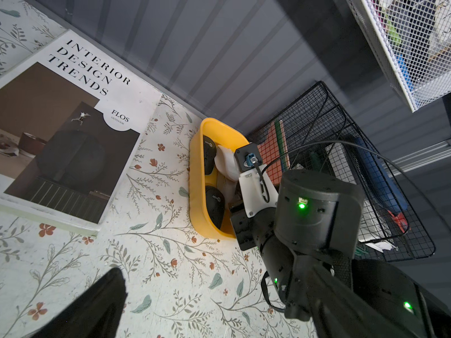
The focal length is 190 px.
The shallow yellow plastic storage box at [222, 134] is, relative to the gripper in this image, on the right.
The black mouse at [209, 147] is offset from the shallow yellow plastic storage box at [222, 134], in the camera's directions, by 3.1 cm left, 3.3 cm down and 4.2 cm back.
